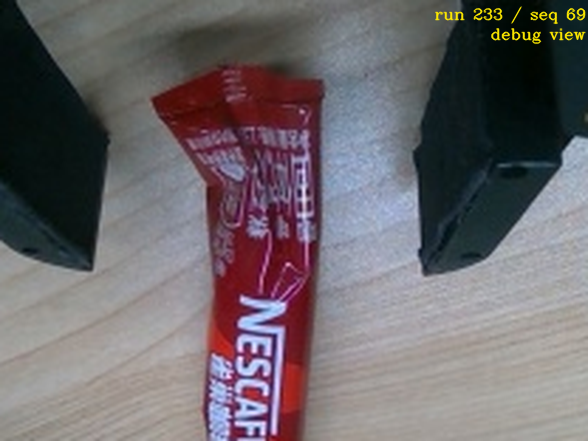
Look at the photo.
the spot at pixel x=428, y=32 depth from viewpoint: 99 millimeters
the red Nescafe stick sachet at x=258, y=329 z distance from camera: 112 millimeters
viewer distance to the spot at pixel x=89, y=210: 90 millimeters
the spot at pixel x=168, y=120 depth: 96 millimeters
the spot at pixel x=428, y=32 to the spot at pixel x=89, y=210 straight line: 59 millimeters
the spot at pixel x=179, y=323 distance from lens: 127 millimeters
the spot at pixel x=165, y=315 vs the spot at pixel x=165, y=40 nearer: the spot at pixel x=165, y=40
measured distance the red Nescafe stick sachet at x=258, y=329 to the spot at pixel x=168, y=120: 41 millimeters
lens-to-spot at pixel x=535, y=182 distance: 69 millimeters
